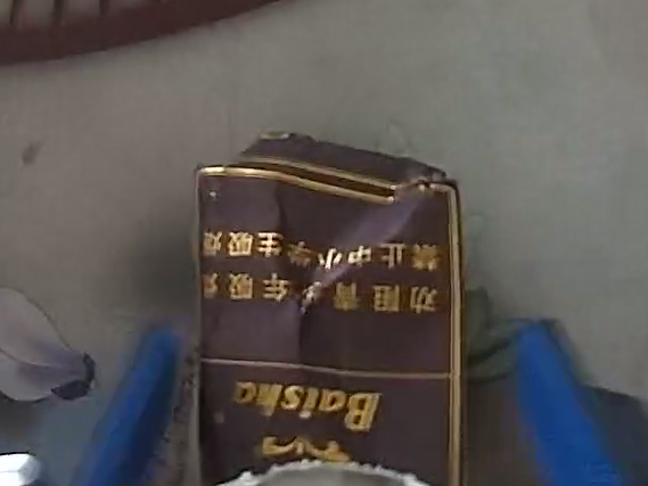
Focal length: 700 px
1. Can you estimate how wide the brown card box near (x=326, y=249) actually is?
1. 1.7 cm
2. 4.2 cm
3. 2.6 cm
2
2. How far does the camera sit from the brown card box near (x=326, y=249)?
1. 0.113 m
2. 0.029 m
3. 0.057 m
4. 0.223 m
1
